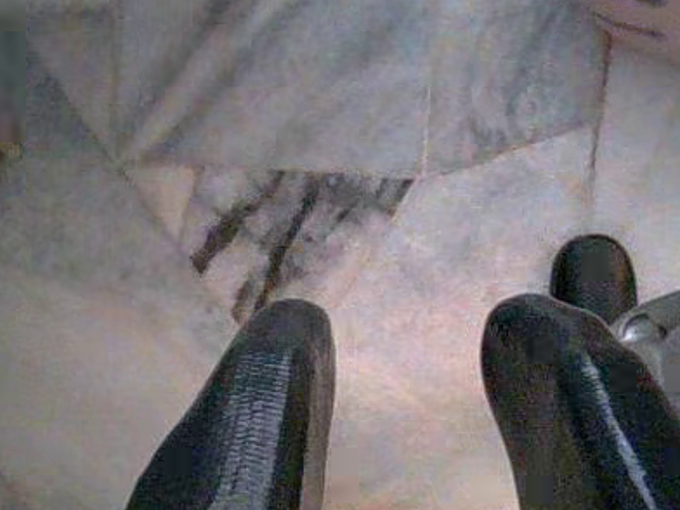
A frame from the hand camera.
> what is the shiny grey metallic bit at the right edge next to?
the right-hand black gripper finger
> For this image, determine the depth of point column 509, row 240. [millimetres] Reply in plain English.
The z-distance from the camera to point column 509, row 240 is 625 millimeters.
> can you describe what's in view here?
the camera looks down at a floor of irregular, pale grey and cream marble pieces, one of them with dark streaks. two black gripper fingers reach in from the bottom, with another rounded black piece and a bit of grey metal at the right. a pinkish shape is partly visible in the top right corner.
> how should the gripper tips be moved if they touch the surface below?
gently, without pressing or scraping
